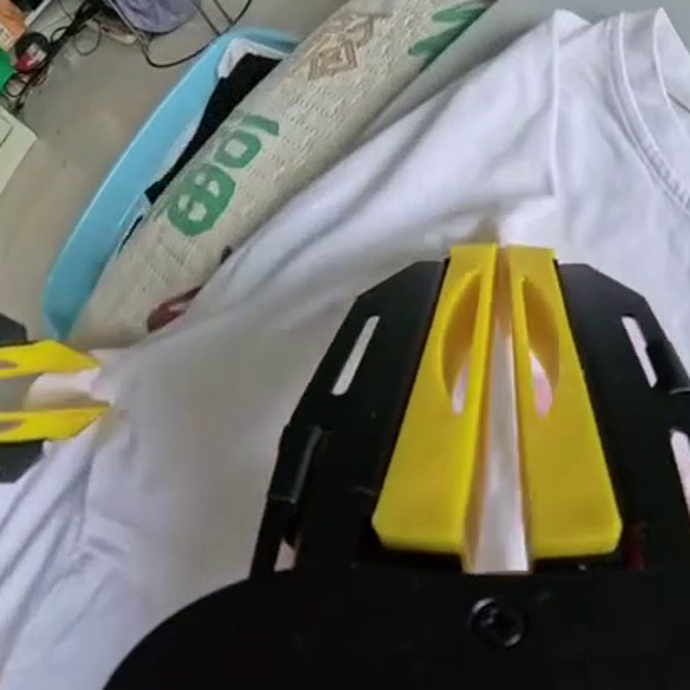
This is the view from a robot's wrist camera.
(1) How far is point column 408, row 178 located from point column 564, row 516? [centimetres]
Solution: 22.3 cm
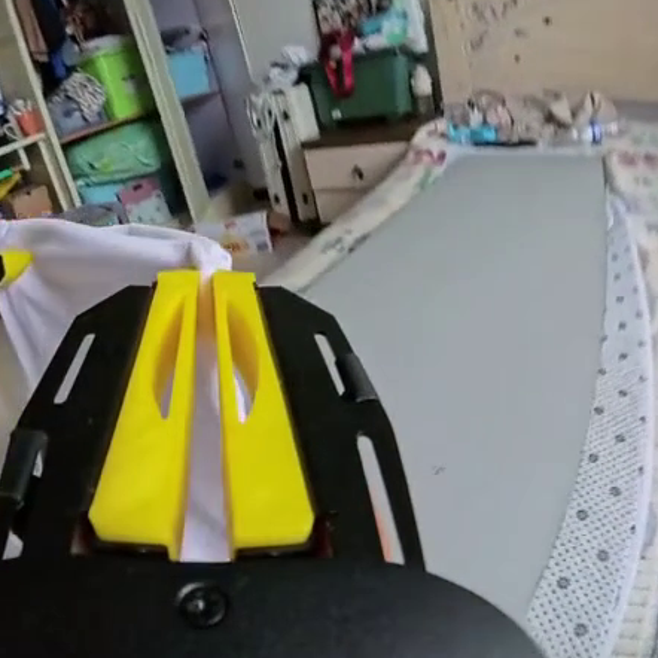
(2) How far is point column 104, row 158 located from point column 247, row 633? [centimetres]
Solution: 297.7 cm
